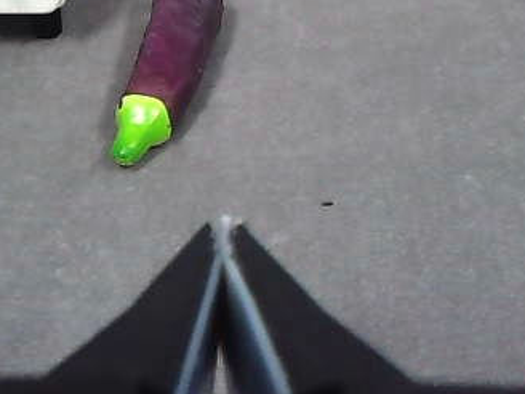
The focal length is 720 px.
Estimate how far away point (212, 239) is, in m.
0.118
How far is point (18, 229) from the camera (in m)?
0.307
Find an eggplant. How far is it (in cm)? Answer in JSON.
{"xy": [186, 18], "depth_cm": 39.0}
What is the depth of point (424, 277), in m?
0.281
